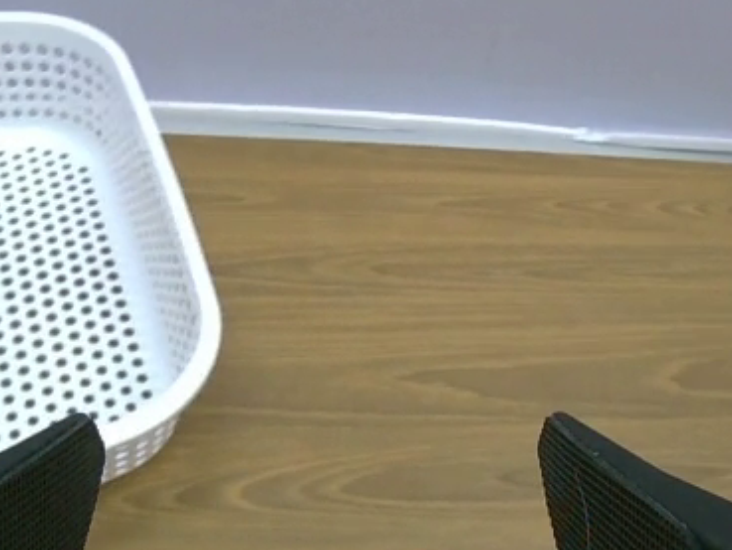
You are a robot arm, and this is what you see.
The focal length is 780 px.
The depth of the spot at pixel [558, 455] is 13.8 cm.
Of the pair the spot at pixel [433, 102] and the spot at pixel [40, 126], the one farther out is the spot at pixel [433, 102].
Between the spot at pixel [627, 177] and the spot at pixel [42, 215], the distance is 47.0 cm.
